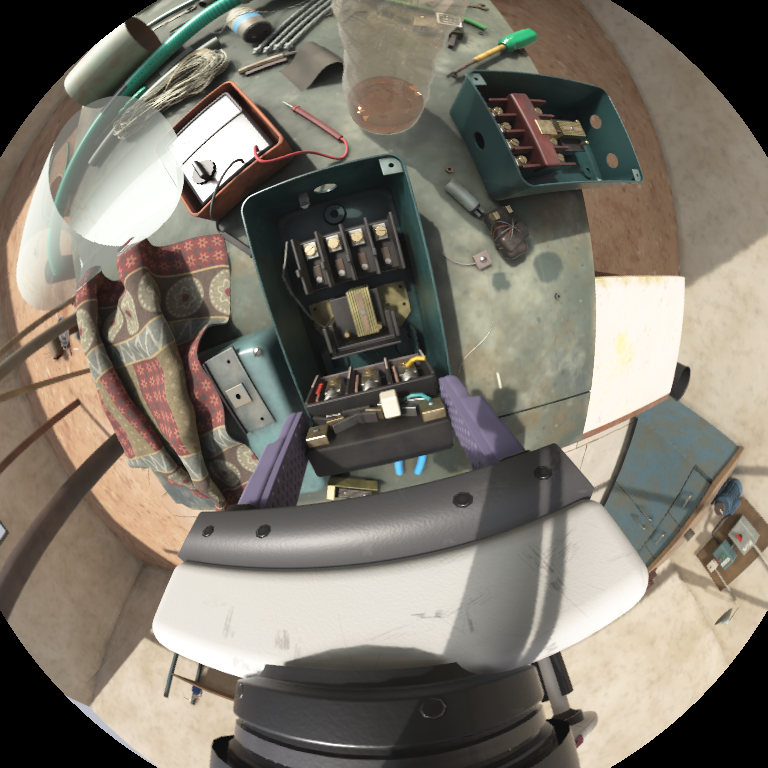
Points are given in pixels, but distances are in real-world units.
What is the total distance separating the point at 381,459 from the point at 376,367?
77 mm

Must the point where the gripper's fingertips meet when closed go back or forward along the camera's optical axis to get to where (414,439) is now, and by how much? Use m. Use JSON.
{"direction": "back", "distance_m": 0.019}

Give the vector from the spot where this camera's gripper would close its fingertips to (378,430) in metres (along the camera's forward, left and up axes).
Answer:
(-0.016, -0.003, -0.009)

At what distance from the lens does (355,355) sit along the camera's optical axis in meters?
0.26

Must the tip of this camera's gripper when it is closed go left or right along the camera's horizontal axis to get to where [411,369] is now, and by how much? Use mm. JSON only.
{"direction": "right", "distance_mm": 24}

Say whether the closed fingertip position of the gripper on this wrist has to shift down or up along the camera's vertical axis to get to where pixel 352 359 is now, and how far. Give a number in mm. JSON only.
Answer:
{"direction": "up", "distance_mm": 39}

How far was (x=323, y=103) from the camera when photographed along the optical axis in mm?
155

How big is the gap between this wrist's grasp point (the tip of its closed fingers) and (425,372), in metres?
0.05

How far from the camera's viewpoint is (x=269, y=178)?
0.19 meters

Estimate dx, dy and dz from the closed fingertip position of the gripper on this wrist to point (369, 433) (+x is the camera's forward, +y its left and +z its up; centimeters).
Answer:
(-1.7, 0.1, -1.0)

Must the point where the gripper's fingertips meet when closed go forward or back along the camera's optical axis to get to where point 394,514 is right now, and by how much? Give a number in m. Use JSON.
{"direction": "back", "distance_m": 0.096}

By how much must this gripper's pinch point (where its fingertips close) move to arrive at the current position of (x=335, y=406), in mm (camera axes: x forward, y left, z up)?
(1, 22, 2)

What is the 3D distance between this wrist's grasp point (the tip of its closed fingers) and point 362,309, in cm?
8.6

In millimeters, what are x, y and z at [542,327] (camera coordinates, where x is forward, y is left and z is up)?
(263, -179, 64)

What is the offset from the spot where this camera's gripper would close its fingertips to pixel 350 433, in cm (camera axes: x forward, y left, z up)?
(-1.3, 1.2, -1.1)

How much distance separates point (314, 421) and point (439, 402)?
0.07m

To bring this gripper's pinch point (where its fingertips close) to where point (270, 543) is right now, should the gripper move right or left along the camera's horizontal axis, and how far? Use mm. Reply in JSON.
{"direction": "left", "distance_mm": 22}

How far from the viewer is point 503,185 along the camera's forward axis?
16.7cm

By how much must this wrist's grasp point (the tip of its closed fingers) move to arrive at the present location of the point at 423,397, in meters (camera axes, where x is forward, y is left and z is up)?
(-0.015, -0.026, 0.008)

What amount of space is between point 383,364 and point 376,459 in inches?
3.07
